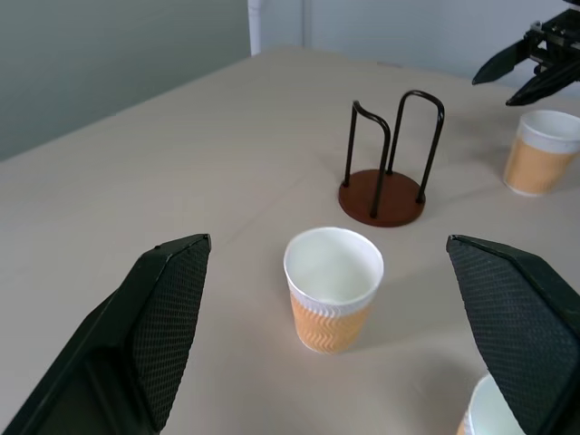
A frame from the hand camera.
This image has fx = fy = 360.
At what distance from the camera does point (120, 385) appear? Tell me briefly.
6.0 centimetres.
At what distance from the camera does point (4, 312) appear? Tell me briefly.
34.0 centimetres.
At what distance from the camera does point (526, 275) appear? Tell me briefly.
7.1 centimetres.
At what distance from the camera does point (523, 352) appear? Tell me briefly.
7.1 centimetres.
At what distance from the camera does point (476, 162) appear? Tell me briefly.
47.6 centimetres.
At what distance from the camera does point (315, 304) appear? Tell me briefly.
23.4 centimetres.
